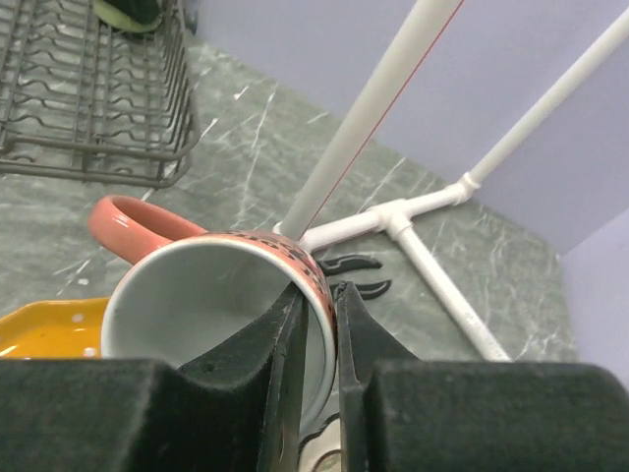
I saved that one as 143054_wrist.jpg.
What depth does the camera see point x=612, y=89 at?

56.1 centimeters

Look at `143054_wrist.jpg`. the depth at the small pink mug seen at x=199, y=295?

15.0 centimeters

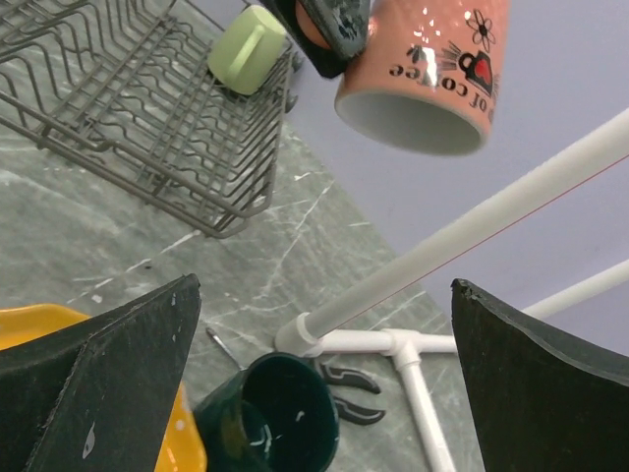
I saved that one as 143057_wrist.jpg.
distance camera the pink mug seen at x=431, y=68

15.8 centimeters

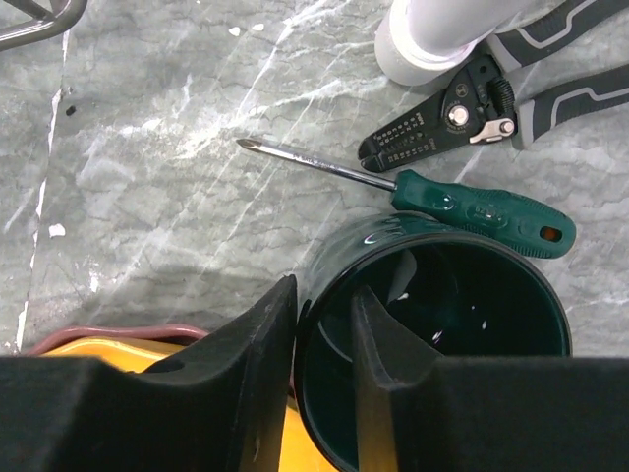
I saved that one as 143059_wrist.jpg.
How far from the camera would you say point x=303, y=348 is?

13.1 centimeters

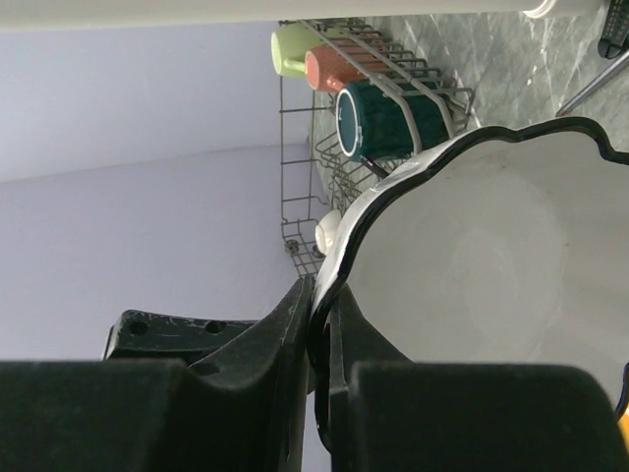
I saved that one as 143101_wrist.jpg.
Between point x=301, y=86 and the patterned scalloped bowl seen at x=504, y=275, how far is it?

71.5 centimeters

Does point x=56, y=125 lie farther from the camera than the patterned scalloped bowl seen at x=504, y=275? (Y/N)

Y

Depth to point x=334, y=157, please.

75.7 centimeters

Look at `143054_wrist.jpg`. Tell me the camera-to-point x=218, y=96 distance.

60.4 centimeters

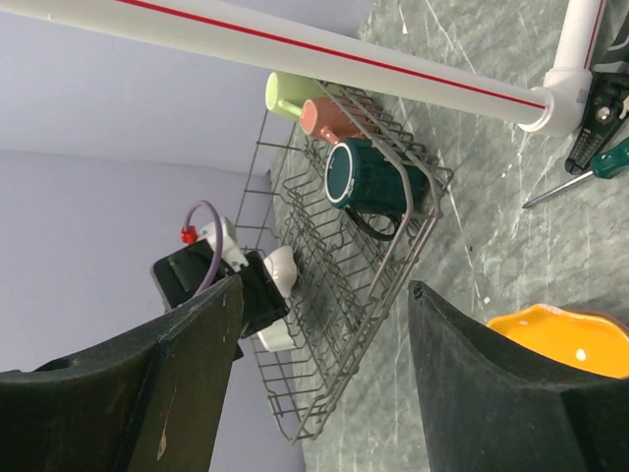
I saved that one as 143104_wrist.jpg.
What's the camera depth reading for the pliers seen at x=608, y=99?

30.0 centimeters

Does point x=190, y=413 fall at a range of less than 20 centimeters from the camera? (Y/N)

Y

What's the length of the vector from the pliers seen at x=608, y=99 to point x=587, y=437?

34.1 centimeters

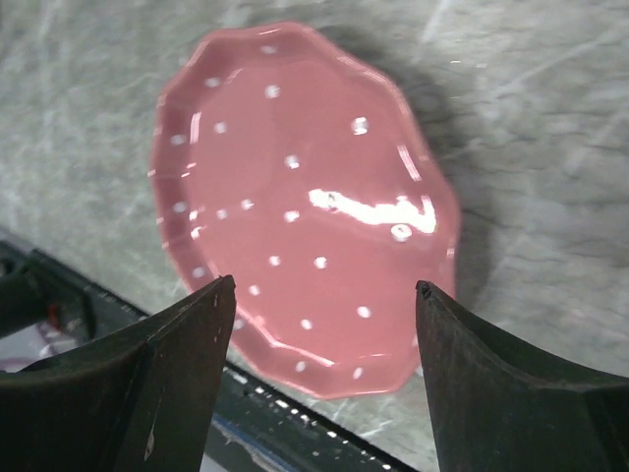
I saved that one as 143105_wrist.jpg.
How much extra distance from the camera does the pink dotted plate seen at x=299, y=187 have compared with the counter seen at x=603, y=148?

7.6 centimeters

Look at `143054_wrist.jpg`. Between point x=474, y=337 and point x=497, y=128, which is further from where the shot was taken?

point x=497, y=128

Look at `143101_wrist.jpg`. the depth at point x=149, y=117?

79.3 centimeters

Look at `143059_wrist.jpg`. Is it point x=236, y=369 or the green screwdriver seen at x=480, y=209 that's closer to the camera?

point x=236, y=369

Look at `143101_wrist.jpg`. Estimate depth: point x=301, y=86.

81.1 centimeters

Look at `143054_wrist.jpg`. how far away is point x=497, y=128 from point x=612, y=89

15.7 centimeters

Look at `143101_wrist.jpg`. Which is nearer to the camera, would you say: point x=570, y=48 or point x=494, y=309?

point x=494, y=309

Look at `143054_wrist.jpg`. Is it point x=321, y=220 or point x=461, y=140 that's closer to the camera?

point x=321, y=220

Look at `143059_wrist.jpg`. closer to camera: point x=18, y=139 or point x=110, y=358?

point x=110, y=358

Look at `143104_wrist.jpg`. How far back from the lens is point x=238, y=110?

80.9 centimeters

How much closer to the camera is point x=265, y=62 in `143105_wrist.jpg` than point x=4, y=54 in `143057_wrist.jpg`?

19.4 centimeters

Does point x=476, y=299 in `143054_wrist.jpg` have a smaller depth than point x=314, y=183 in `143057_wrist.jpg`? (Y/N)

Y

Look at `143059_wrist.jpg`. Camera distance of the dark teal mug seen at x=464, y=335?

18.0 centimeters

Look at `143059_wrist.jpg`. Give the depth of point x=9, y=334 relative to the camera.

20.9 centimeters

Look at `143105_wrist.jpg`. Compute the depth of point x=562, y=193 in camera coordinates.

15.4 centimeters

